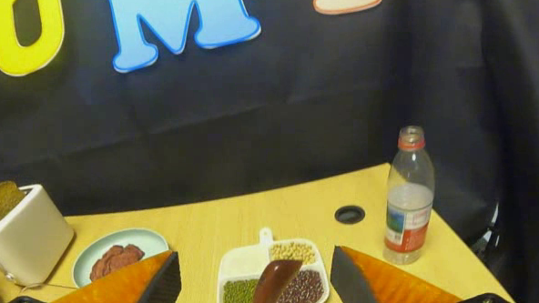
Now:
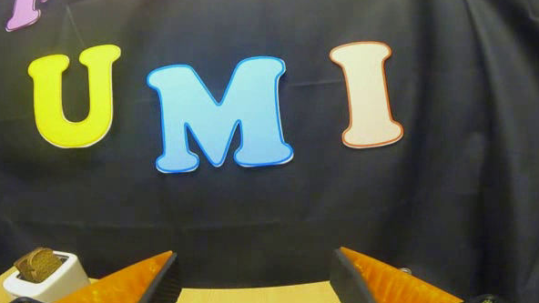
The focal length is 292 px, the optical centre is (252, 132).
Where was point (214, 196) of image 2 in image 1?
[181, 89]
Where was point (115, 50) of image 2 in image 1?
out of view
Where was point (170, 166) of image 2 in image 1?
[129, 64]
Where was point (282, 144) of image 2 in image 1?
[246, 17]
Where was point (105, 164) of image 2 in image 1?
[64, 82]
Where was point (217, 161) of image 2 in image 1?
[177, 47]
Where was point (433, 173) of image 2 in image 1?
[427, 44]
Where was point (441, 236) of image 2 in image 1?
[450, 118]
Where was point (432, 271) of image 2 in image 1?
[447, 165]
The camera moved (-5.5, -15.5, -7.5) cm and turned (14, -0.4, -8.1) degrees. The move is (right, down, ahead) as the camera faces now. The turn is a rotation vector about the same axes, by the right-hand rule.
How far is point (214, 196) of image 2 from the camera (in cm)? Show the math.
In image 1: (181, 89)
Lens distortion: too large to triangulate
Depth by eye: about 71.4 cm
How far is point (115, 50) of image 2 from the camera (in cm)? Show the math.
In image 1: out of view, so can't triangulate
Depth by eye: about 70.3 cm
